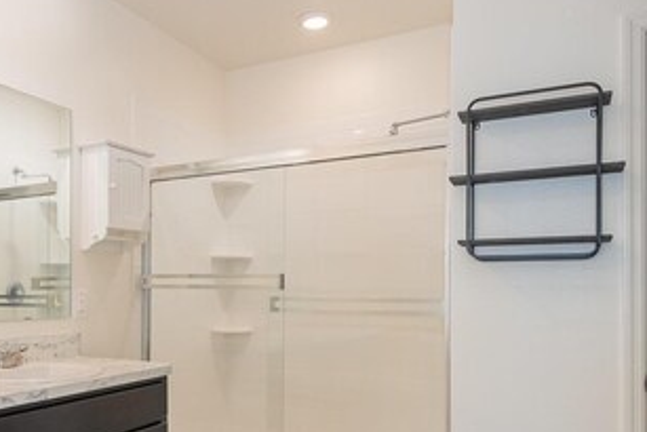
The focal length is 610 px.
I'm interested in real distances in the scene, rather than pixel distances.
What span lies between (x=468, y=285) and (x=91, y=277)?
1.63 m

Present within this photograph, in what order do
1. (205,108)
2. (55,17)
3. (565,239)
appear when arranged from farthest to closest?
(205,108)
(55,17)
(565,239)

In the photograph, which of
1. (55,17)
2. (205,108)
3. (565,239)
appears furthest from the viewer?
(205,108)

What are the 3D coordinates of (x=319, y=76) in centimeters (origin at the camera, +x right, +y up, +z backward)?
(-6, 81, -379)

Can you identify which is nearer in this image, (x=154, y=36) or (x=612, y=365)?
(x=612, y=365)

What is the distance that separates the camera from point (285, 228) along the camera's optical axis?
310 centimetres

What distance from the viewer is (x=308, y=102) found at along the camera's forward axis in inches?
150

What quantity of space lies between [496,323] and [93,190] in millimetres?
1737

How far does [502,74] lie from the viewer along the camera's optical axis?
2.40m

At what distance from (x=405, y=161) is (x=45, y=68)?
1.65 meters

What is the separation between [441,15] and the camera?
11.2ft

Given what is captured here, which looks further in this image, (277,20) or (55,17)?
(277,20)

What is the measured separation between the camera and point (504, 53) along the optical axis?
241 centimetres

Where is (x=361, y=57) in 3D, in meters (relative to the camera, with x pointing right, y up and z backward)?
(0.18, 0.88, -3.70)

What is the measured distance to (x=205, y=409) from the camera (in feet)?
10.5

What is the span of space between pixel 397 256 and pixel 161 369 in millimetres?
1315

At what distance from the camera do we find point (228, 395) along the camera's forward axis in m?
3.21

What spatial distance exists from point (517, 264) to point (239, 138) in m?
2.16

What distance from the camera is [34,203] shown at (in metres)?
2.38

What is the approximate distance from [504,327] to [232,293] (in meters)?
1.38

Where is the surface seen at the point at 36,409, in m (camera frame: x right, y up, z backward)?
(-0.83, -0.56, -1.60)

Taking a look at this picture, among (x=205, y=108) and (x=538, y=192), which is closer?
(x=538, y=192)

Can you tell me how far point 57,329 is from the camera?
244 centimetres
